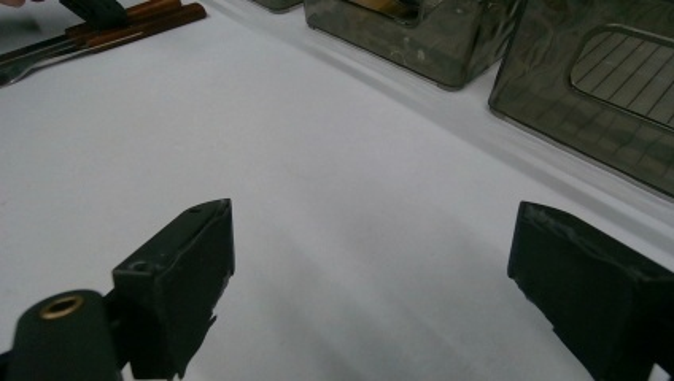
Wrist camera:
How far is the spot at [61, 283] from where the picture was taken (mm)? Roughly is fine. Number only. 145
For the spot at [86, 194] and the spot at [23, 275], whose distance to the camera is larger? spot at [86, 194]
Find the distance between the spot at [574, 32] and the camera. Measure in mm. Roughly is fine. Number only. 151
What's the camera's distance to the spot at [388, 61] (mm)? Roughly is fine. Number only. 242
Depth ordering question: the spot at [318, 118] in front of the spot at [248, 189] relative to the camera? Yes or no? no
Distance of the spot at [318, 118] relative to the spot at [86, 194] (mm)? Roughly is fine. Number only. 130
How far does the spot at [23, 275] sit from the spot at [388, 61] (mm)? Roughly is fine. Number only. 234
